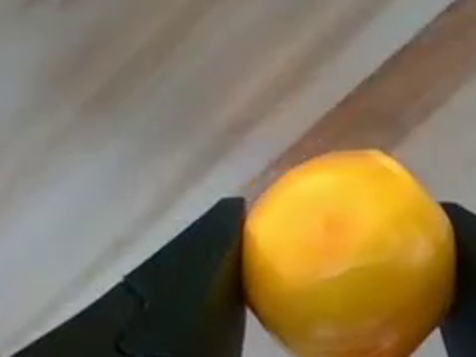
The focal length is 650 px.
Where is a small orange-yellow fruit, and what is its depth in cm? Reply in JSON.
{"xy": [349, 264], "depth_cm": 8.2}
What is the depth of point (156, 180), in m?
0.12
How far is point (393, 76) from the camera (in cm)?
12.0
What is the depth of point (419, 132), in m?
0.13
